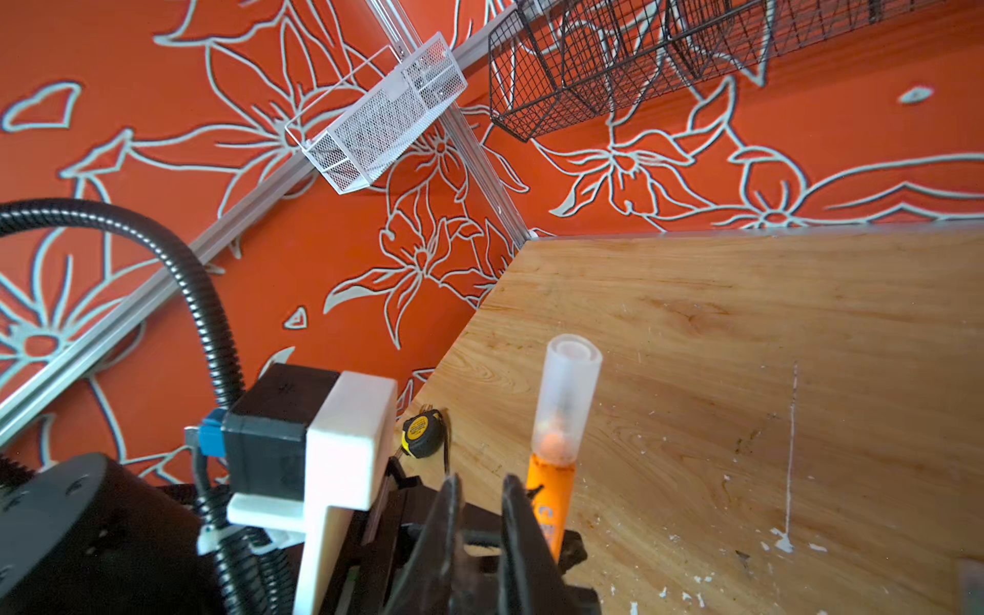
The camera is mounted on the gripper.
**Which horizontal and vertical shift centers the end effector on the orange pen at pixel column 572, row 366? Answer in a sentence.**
The sideways and vertical offset from the gripper's axis to the orange pen is 27 mm to the right and 28 mm up.

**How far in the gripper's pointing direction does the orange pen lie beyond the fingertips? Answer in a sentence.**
Along the tool axis, the orange pen sits beyond the tool tip by 16 mm.

